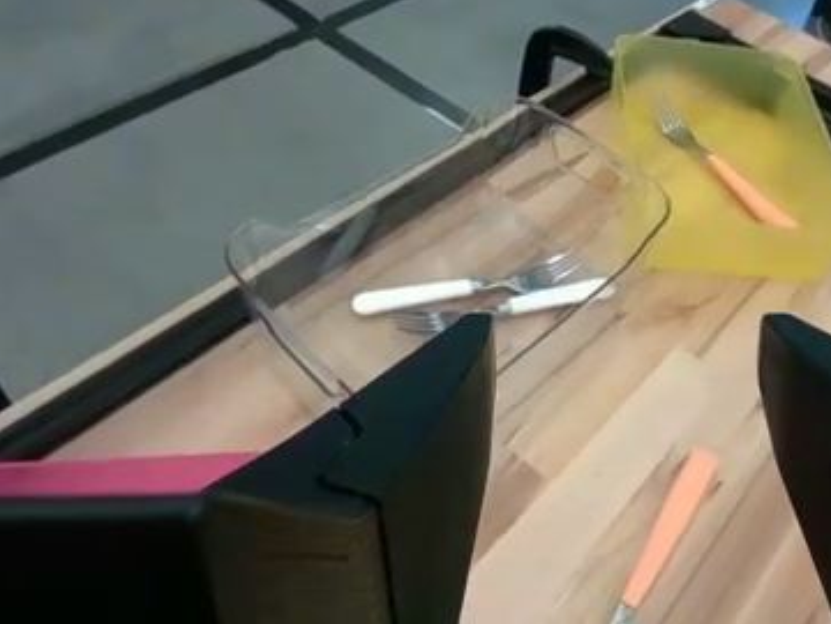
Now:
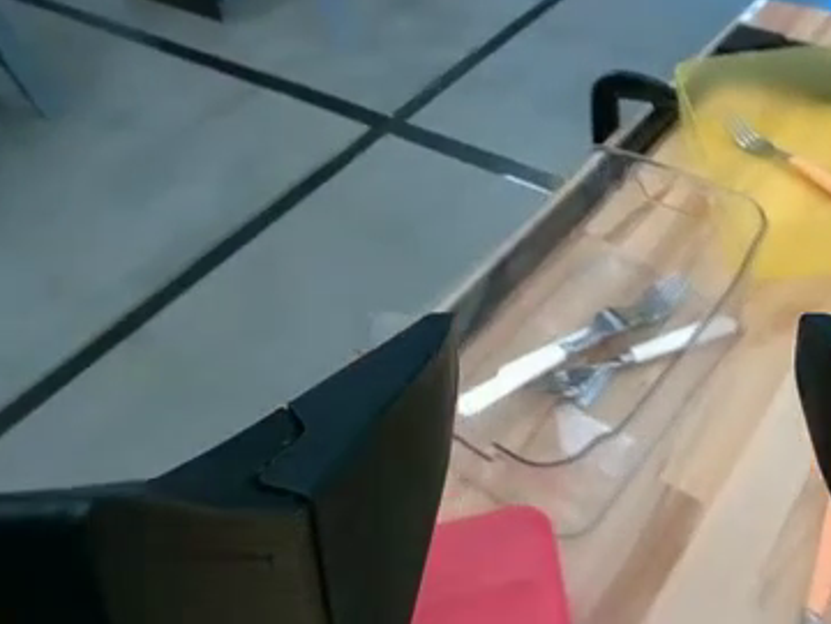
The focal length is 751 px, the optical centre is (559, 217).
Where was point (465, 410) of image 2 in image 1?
[328, 330]
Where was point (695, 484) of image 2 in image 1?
[542, 457]
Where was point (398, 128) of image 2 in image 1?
[326, 34]
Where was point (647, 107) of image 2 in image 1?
[580, 70]
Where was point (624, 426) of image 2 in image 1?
hidden
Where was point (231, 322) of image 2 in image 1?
[103, 196]
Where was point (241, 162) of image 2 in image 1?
[148, 30]
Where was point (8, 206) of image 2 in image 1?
out of view
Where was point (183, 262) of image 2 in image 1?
[62, 121]
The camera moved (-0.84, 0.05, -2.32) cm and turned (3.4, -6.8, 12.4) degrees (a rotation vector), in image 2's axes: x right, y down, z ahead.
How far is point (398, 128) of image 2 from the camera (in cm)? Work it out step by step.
Same point in image 1: (326, 34)
Lens distortion: small
Without the rotation = (326, 34) rotated by (-3.4, 6.8, -12.4) degrees = (395, 128)
Disparity in x = 395 − 398 = -3 px, too small to triangulate
Depth by eye ≈ 235.9 cm
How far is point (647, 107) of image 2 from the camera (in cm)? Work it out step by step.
Same point in image 1: (580, 70)
Lens distortion: small
Without the rotation = (580, 70) rotated by (-3.4, 6.8, -12.4) degrees = (641, 104)
Disparity in x = 641 − 647 = -6 px, too small to triangulate
Depth by eye ≈ 78.4 cm
